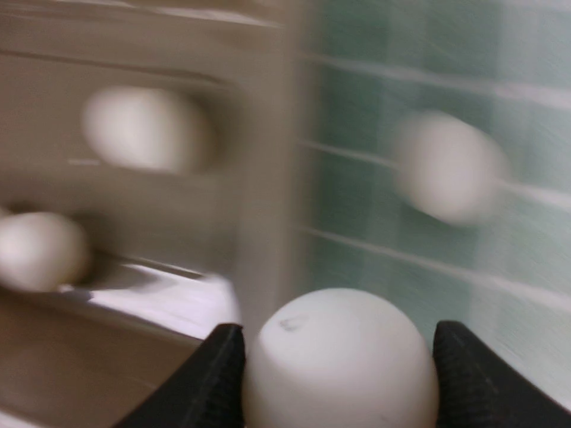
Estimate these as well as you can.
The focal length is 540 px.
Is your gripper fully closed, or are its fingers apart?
My gripper's fingers are apart, with a pale rounded object between them.
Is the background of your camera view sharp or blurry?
Blurry
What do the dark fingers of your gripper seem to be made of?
Black plastic or rubber
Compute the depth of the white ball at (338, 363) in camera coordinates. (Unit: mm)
94
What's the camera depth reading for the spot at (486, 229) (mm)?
218
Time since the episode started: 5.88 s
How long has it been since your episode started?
5.88 s
